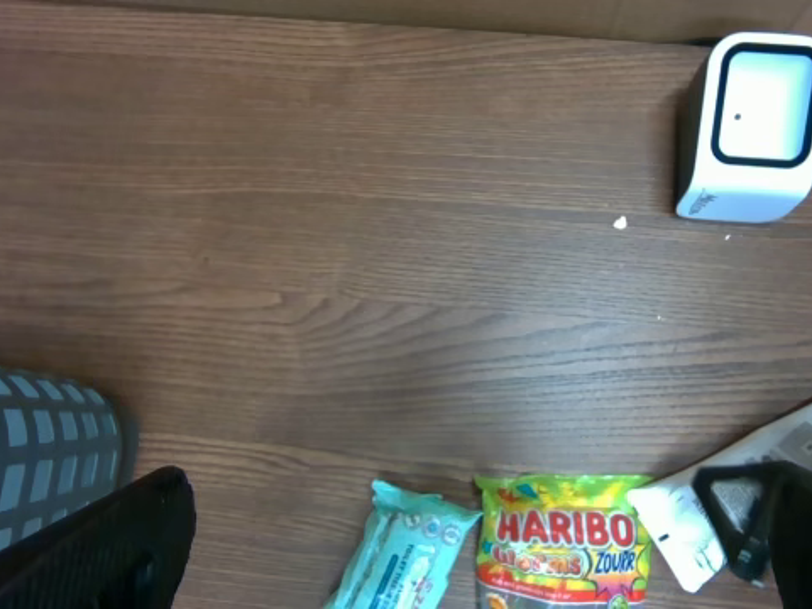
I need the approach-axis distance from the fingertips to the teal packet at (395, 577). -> Approx. 19.3 cm
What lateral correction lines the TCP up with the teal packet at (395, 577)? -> 5.6 cm to the left
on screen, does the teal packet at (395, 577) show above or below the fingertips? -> Below
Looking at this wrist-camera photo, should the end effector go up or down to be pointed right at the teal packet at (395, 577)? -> Down
